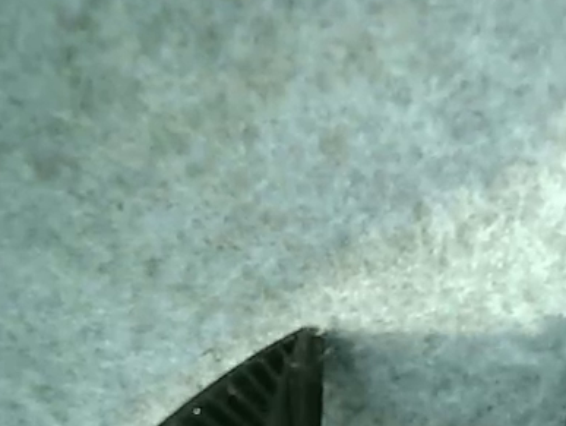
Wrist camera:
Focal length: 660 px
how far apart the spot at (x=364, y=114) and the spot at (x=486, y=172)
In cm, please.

2.2 cm.

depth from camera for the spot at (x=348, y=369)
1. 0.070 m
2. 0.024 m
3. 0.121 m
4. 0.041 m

3. 0.121 m

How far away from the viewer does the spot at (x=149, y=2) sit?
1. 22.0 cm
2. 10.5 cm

2. 10.5 cm

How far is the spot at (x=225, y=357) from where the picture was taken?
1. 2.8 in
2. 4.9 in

2. 4.9 in

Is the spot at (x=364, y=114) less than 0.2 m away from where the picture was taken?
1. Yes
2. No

1. Yes

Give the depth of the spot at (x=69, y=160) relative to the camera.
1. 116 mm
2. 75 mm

1. 116 mm

